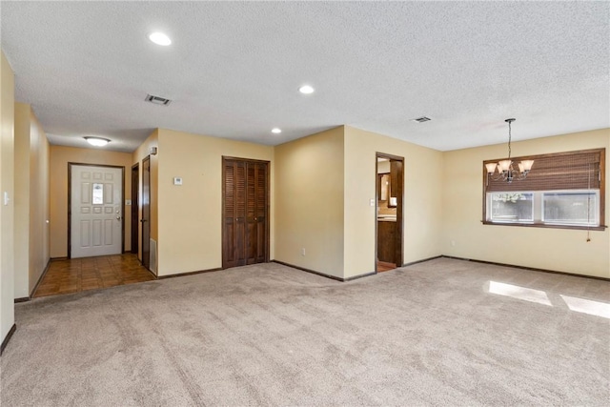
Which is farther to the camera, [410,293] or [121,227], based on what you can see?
[121,227]

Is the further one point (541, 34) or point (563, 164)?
point (563, 164)

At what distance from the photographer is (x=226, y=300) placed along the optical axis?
148 inches

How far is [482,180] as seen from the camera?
20.5 ft

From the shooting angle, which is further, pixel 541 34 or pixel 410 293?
pixel 410 293

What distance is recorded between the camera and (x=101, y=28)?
2.11 m

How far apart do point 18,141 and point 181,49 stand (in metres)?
2.84

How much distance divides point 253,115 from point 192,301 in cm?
260

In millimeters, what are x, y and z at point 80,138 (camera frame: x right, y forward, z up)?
(-4302, 5680, 1242)

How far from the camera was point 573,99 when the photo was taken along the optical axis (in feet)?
11.5

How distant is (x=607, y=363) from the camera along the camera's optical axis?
90.5 inches

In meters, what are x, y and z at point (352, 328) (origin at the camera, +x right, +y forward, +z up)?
(0.47, 2.93, -1.24)

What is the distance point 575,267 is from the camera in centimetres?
516

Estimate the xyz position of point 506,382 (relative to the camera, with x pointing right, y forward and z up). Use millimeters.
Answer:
(1399, 2057, -1244)

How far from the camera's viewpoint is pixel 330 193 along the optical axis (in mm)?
5008

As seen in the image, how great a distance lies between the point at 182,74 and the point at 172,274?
336cm

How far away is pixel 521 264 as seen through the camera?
573cm

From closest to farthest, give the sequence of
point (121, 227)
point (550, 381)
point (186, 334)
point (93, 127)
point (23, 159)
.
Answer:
point (550, 381)
point (186, 334)
point (23, 159)
point (93, 127)
point (121, 227)

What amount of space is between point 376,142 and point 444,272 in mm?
2676

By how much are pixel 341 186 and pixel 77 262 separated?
5.58m

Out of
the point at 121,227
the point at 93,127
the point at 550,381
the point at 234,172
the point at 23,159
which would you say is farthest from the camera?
the point at 121,227

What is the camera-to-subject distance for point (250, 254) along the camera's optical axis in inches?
239

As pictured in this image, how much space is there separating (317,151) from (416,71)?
2.61 meters
